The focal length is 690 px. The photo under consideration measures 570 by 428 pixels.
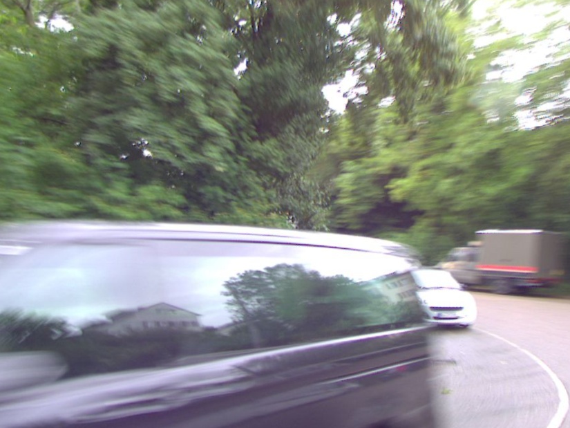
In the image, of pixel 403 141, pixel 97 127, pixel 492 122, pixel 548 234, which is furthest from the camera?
pixel 403 141

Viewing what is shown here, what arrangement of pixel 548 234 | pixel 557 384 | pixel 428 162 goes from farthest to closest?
1. pixel 428 162
2. pixel 548 234
3. pixel 557 384

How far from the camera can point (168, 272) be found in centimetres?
300

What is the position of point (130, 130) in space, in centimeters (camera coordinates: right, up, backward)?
(-252, 130, -1107)

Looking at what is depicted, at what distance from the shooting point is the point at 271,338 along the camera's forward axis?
11.6 feet

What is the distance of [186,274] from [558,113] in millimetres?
34573

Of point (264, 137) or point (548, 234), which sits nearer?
point (264, 137)

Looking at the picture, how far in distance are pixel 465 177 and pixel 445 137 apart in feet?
11.8

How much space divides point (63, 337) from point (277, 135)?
11.9 m

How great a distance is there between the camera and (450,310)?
17158 mm

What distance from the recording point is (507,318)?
1973 centimetres

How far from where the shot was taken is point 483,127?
120 ft

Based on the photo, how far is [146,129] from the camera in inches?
442

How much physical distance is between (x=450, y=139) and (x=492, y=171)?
4.32 m

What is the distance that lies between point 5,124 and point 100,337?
9.44 m

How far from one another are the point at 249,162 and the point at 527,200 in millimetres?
28720

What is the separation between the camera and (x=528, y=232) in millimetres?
33888

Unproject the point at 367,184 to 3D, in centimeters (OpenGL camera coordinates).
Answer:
(541, 184, -4769)

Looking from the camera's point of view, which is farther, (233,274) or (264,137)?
(264,137)

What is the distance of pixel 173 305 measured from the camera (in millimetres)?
3055

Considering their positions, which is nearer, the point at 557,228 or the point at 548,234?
the point at 548,234

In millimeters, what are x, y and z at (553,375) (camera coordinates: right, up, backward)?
(4087, -2414, -10876)

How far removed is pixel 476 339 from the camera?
1542cm
